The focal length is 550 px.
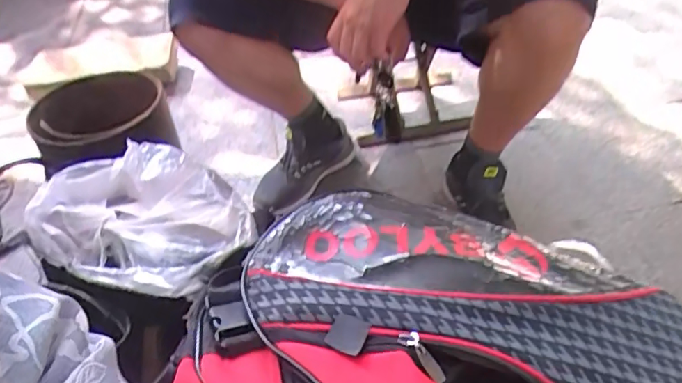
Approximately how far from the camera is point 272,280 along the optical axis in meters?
0.437

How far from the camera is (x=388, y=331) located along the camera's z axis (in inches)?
15.33

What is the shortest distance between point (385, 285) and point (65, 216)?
1.874 feet

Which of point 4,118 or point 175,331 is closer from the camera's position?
point 175,331

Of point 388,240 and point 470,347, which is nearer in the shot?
point 470,347

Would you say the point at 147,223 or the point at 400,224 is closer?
the point at 400,224

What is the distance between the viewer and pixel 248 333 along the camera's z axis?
427mm

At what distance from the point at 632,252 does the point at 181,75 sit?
1195mm

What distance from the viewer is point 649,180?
117.5 centimetres

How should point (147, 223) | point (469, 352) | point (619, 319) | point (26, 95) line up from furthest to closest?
point (26, 95) → point (147, 223) → point (619, 319) → point (469, 352)

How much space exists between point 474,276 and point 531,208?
779mm

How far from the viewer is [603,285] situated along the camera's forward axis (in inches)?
17.41

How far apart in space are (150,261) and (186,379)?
38.2 centimetres

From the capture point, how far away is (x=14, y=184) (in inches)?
49.63

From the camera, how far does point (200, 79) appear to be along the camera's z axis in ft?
5.273

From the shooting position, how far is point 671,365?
0.414 meters

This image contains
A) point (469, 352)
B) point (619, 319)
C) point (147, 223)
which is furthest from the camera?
point (147, 223)

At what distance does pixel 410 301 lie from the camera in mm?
407

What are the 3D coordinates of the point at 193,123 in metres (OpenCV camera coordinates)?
(-0.412, -0.190, 1.546)

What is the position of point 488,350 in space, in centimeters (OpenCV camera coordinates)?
(10.3, 11.0, 38.5)

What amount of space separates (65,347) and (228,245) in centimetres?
45.6

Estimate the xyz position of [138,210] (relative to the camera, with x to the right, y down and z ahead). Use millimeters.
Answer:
(-304, 29, 828)

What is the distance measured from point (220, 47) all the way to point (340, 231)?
599mm
